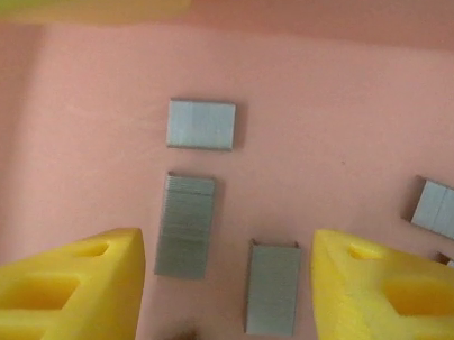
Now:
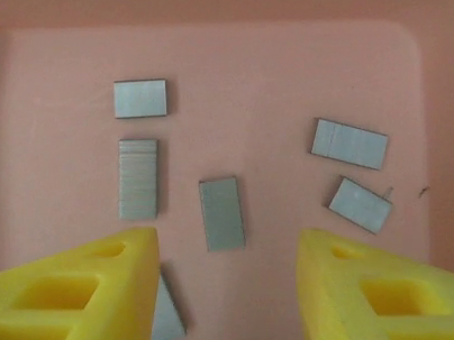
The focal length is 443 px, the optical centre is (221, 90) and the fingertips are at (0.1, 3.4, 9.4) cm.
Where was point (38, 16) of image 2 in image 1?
[84, 8]
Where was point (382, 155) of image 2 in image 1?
out of view
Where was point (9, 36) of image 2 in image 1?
[44, 29]
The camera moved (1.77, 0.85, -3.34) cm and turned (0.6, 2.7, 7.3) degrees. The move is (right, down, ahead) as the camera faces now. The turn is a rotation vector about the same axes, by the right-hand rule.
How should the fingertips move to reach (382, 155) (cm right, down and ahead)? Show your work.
Match in image 1: out of view, so can't triangulate
Depth by eye ≈ 15.2 cm
Right of the camera = (x - centre x) * depth / focal length = (382 - 221) * 15.2 / 443 = 5.5 cm
Down from the camera = (y - centre y) * depth / focal length = (155 - 90) * 15.2 / 443 = 2.2 cm
From the fingertips = (right, down, depth) - fingertips = (5.5, 2.2, 15.2) - (0.1, 3.4, 9.4) = (5.4, -1.2, 5.8) cm
Would the fingertips close on that exact spot? no
